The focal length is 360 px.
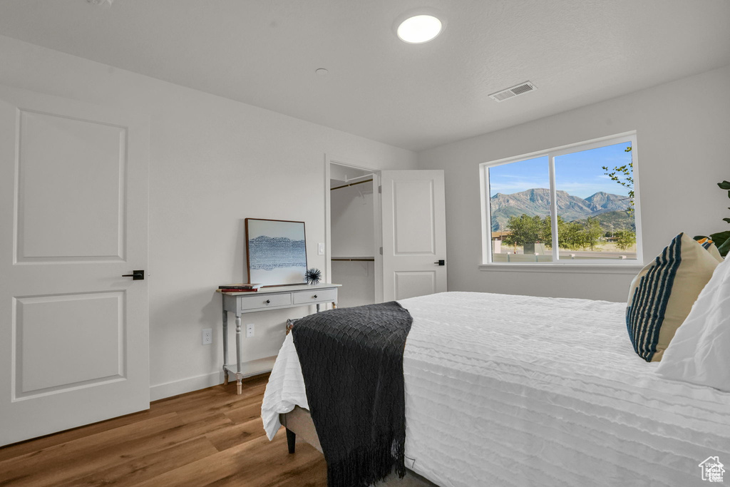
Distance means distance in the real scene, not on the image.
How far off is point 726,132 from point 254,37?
137 inches

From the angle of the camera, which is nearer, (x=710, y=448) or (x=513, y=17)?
(x=710, y=448)

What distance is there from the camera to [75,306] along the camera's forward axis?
2236 millimetres

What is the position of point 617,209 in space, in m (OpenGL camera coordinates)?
(2.37, 0.32, -3.38)

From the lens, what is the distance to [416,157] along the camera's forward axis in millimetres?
4922

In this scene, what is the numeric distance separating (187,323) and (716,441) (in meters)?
2.99

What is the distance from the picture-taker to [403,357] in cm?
127

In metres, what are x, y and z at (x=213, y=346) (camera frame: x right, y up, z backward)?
(-1.24, -0.84, -2.95)

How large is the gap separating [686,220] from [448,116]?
7.19 ft

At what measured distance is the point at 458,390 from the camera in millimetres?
1103

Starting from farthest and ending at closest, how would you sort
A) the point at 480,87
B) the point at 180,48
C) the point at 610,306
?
1. the point at 480,87
2. the point at 180,48
3. the point at 610,306

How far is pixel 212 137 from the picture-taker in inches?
119

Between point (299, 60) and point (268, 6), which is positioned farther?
point (299, 60)

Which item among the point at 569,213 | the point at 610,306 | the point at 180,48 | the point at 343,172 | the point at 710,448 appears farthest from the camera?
the point at 343,172

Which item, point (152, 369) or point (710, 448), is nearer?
point (710, 448)

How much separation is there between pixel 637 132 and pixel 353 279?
3700 millimetres

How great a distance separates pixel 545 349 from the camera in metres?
1.10

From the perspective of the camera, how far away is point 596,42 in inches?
92.4

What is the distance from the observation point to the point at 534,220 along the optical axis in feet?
13.0

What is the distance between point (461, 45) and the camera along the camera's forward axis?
2.35 m

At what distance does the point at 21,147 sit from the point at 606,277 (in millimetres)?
4465

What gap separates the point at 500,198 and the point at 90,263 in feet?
13.0

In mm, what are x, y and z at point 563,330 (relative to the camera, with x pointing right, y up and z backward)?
(749, -328, -1355)
